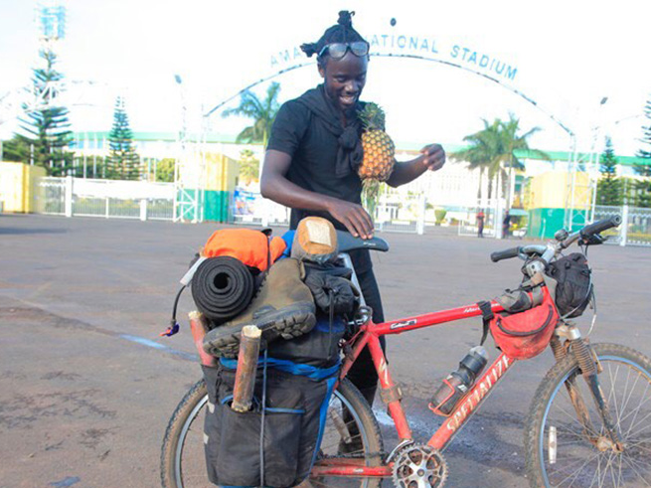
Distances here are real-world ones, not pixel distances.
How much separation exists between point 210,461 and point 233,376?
1.07 ft

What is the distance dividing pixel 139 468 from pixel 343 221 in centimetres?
161

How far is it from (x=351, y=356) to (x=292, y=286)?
0.48 meters

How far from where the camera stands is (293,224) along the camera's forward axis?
9.59 ft

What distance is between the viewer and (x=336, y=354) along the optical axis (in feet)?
7.57

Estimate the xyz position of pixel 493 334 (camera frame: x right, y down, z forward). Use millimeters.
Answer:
(663, 357, 2508)

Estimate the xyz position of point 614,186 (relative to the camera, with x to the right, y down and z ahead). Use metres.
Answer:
(24.36, -4.86, 52.94)

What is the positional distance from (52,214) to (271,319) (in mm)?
36426

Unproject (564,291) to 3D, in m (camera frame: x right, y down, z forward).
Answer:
(0.92, 0.18, 2.43)

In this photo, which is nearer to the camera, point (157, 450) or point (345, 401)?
point (345, 401)

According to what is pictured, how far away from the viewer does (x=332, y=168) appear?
2.84 metres

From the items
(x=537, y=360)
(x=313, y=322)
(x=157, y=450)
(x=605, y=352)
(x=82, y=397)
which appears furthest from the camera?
(x=537, y=360)

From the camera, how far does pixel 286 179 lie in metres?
2.72

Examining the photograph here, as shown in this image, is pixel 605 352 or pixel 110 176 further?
pixel 110 176

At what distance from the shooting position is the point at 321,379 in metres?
2.27

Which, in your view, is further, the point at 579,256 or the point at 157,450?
the point at 157,450

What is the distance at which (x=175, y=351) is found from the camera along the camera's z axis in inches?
211

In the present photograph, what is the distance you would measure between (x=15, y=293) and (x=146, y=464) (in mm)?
5474

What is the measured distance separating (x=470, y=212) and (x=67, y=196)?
80.8 feet

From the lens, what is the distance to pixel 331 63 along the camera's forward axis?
2757 millimetres

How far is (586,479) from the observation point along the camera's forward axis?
9.17 ft

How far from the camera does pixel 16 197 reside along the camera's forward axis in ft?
116

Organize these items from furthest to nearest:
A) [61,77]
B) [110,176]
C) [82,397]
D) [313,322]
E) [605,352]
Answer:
[110,176] > [61,77] > [82,397] > [605,352] > [313,322]
